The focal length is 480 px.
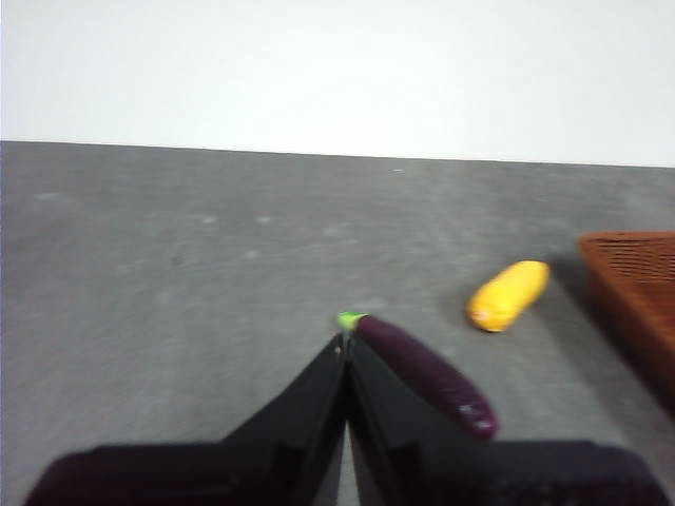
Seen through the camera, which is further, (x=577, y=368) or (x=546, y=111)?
(x=546, y=111)

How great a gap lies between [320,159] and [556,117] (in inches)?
15.78

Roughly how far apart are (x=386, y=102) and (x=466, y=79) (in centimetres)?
12.6

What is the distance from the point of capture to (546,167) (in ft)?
2.748

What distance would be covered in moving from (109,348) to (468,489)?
0.401m

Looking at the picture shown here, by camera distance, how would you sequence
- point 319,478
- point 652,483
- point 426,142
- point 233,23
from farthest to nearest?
point 426,142, point 233,23, point 319,478, point 652,483

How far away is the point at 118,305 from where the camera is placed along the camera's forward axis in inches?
17.04

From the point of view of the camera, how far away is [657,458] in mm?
381

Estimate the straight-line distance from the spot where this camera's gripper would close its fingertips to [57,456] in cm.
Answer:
28.2

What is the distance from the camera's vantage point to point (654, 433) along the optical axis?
1.314ft

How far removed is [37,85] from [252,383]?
1.680 ft

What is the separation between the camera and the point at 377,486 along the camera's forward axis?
0.085 m

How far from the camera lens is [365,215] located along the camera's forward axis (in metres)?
0.622

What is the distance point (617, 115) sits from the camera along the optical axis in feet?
2.676

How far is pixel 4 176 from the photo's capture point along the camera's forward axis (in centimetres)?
57.8

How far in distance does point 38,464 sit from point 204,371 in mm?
122

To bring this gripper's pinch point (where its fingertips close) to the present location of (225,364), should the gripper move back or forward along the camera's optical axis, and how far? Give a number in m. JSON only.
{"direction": "forward", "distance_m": 0.262}

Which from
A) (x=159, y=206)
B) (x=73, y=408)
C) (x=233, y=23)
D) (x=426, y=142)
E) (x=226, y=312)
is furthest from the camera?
(x=426, y=142)

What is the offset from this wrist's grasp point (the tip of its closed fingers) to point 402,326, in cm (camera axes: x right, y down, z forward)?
(5.5, 4.3, 32.9)

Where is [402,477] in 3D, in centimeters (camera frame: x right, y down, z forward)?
(0.8, 3.0, 6.5)

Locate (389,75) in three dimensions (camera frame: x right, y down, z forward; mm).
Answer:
(65, -261, 701)

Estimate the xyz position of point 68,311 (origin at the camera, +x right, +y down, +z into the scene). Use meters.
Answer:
(-0.241, 0.050, 0.419)

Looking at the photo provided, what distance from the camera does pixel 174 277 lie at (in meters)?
0.473

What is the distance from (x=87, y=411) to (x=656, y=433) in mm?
449

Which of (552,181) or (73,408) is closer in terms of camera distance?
(73,408)

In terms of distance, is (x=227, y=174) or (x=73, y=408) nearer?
(x=73, y=408)

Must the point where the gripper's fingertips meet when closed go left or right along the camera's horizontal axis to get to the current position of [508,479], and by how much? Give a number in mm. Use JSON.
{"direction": "right", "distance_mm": 18}
